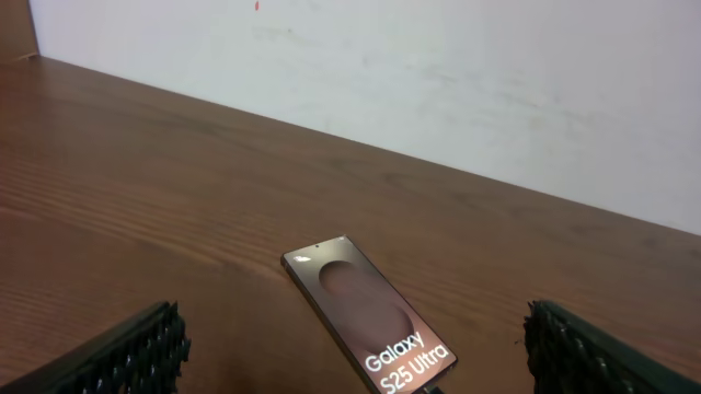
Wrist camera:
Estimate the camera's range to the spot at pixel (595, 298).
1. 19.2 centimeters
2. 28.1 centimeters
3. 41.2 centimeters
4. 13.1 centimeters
3

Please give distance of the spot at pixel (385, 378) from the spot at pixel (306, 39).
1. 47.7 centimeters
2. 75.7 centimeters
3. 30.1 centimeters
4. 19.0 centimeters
1

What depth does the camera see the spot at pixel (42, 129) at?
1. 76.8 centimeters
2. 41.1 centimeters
2

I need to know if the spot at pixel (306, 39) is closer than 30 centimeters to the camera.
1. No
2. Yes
1

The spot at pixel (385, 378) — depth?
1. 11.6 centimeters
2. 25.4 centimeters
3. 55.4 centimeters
2

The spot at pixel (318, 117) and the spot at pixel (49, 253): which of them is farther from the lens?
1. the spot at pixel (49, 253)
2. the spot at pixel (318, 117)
2

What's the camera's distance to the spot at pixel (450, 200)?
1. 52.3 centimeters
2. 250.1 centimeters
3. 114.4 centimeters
1

